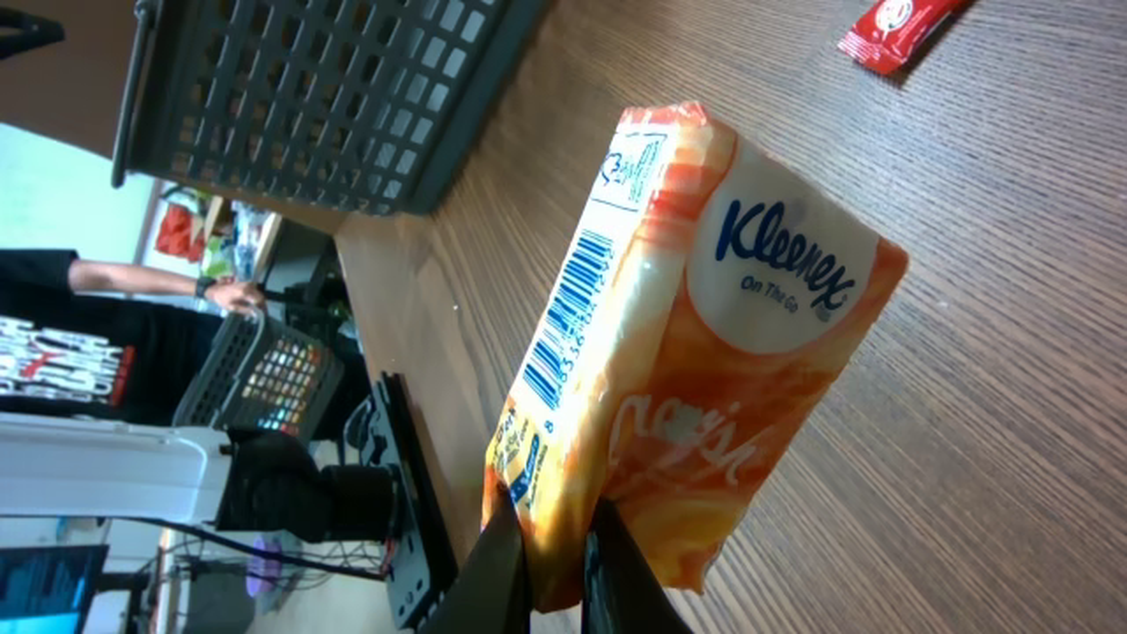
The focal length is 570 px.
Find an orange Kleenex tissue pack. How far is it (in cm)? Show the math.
Pixel: (726, 282)
Edges: (528, 562), (781, 168)
Apparent size = sqrt((781 - 528)**2 + (562 - 168)**2) = 468 px
True size ~ 6.3 cm
Depth = focal length * true size / apparent size = 570 * 6.3 / 468 = 7.7 cm
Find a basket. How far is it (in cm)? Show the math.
Pixel: (314, 104)
Edges: (124, 107), (486, 107)
Apparent size = 486 - 124 = 362 px
True size ~ 29.8 cm
Depth = focal length * true size / apparent size = 570 * 29.8 / 362 = 46.9 cm
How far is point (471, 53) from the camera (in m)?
0.53
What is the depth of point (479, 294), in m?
0.51
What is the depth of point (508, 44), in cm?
53.9
